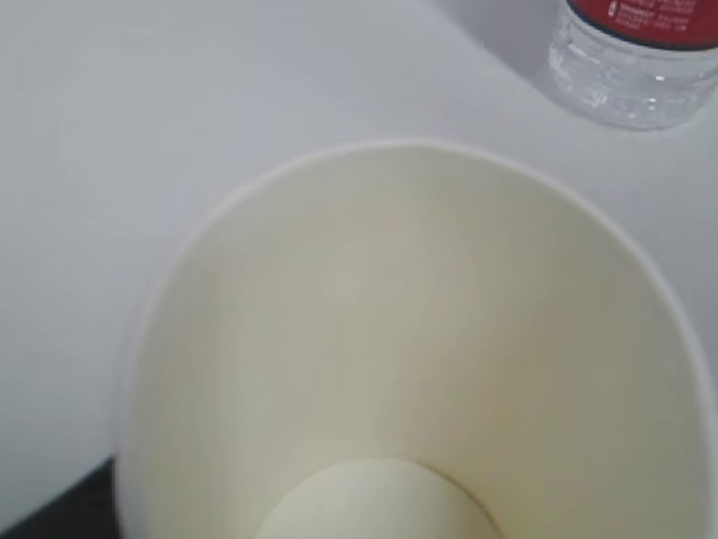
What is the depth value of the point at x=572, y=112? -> 0.241 meters
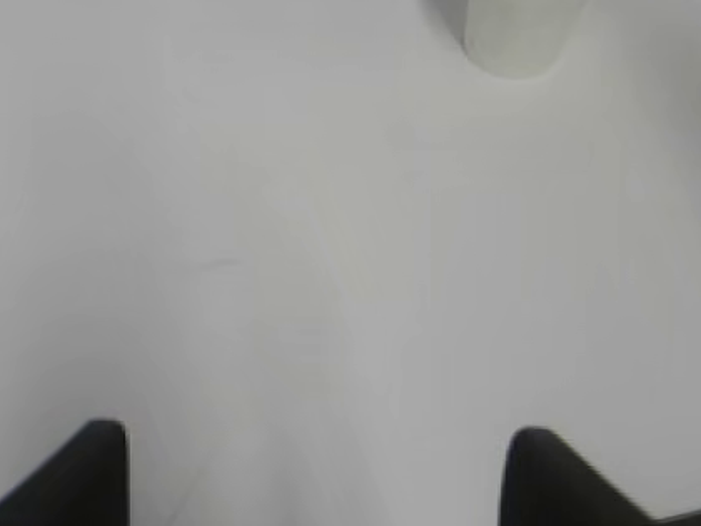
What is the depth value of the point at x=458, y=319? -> 0.372 meters
